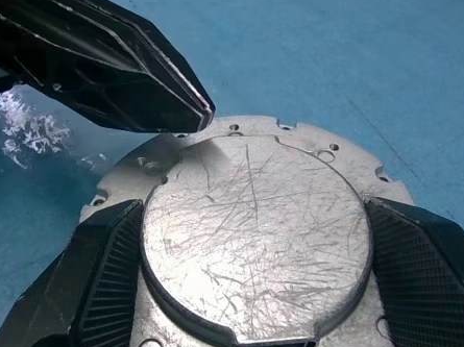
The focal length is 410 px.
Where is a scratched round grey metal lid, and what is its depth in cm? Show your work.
Position in the image: (258, 232)
Opposite edges: (155, 190), (357, 301)
Size in pixels = √((357 - 155)² + (301 - 190)²) = 230 px
True size ≈ 5.2 cm
Depth = focal length × true size / size in pixels = 410 × 5.2 / 230 = 9.3 cm
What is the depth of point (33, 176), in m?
0.171
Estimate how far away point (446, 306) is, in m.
0.068
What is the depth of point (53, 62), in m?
0.103
